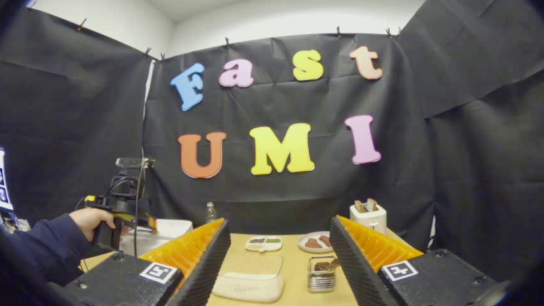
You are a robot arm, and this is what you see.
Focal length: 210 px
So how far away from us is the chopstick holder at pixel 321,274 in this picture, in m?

It's about 0.413 m away.

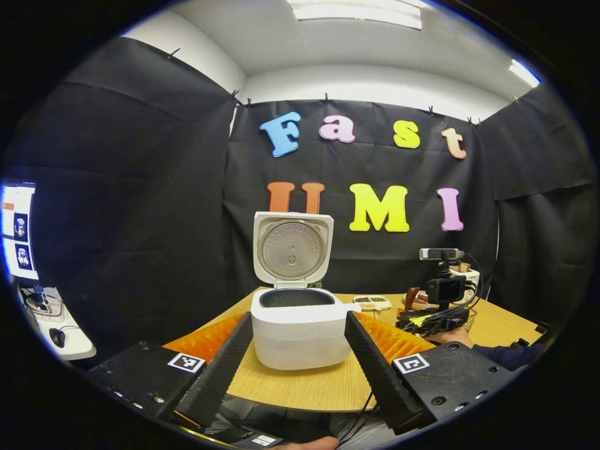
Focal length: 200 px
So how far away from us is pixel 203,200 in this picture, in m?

It's about 0.936 m away.

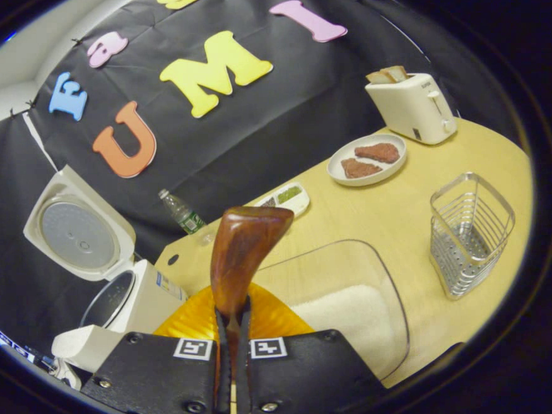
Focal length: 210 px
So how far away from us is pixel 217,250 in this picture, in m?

It's about 0.084 m away.

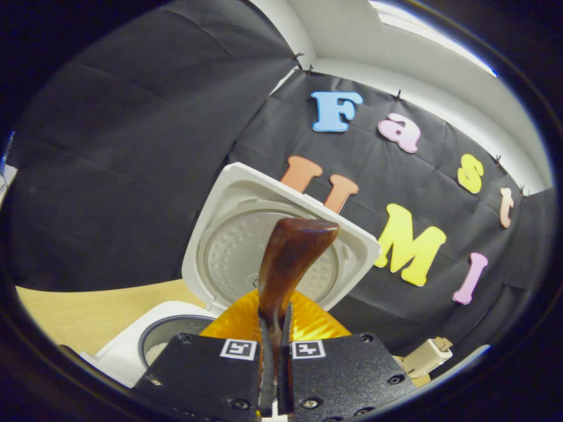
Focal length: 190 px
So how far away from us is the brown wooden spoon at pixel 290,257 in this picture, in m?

It's about 0.081 m away.

